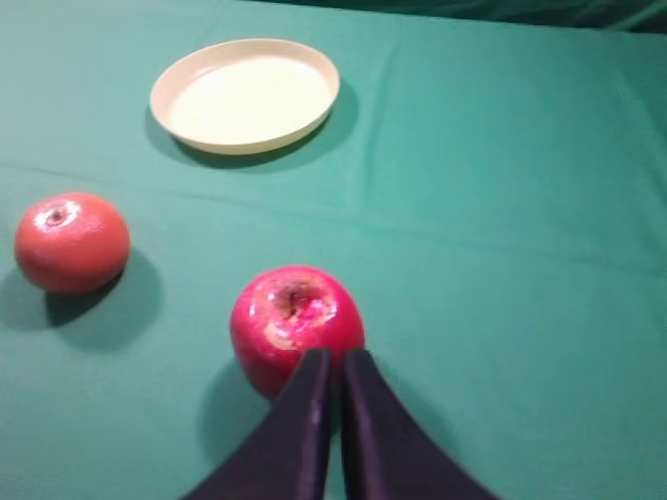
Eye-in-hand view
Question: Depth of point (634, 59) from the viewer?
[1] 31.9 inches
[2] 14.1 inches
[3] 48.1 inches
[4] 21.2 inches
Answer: 4

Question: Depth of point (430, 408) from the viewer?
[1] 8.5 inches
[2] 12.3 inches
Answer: 2

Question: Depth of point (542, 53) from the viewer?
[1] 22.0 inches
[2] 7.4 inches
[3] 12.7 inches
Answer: 1

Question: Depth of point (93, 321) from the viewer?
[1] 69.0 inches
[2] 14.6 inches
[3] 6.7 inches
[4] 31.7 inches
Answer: 2

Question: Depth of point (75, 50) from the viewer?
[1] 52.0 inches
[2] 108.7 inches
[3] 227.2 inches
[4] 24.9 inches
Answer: 4

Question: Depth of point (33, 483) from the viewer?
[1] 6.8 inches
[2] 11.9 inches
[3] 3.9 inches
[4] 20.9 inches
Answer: 2

